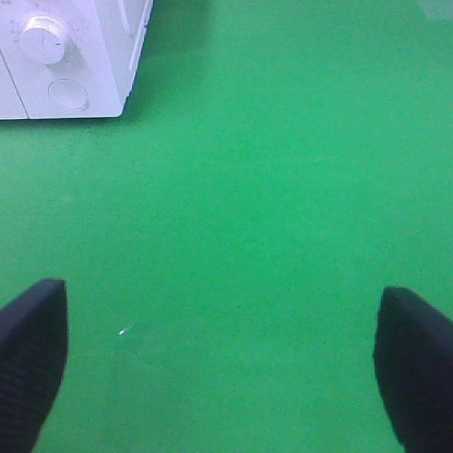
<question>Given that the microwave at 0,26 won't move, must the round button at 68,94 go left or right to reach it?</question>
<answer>left</answer>
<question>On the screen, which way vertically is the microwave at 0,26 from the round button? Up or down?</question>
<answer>up</answer>
